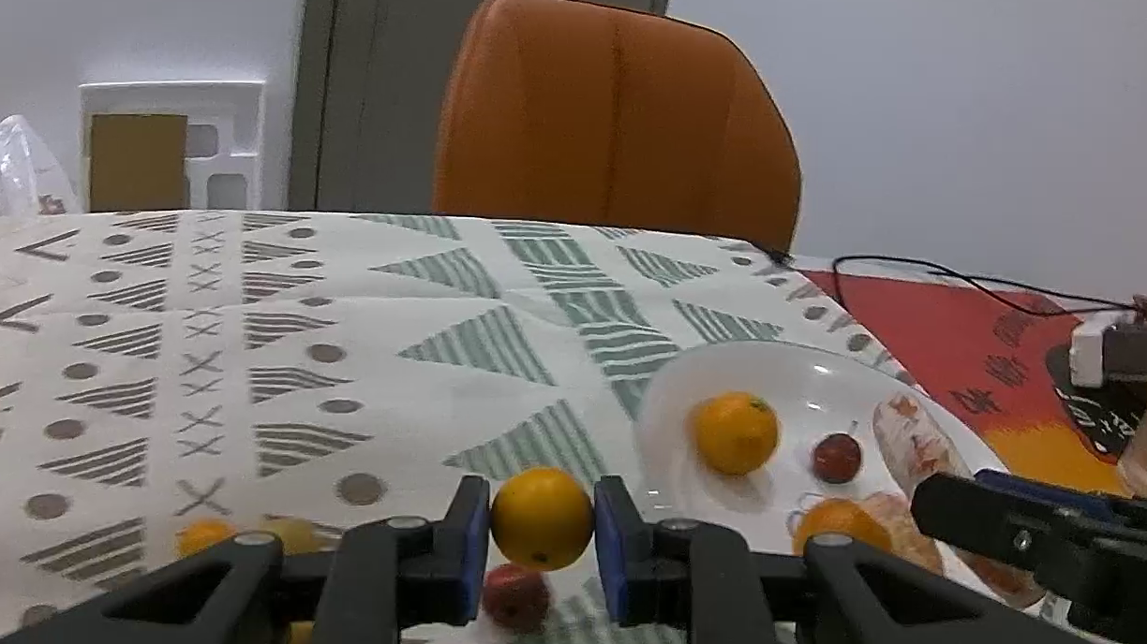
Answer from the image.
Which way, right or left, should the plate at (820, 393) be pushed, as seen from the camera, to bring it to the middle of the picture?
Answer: left
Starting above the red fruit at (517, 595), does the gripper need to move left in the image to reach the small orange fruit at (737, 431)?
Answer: no
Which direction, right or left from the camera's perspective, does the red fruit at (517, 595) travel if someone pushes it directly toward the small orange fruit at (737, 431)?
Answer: right
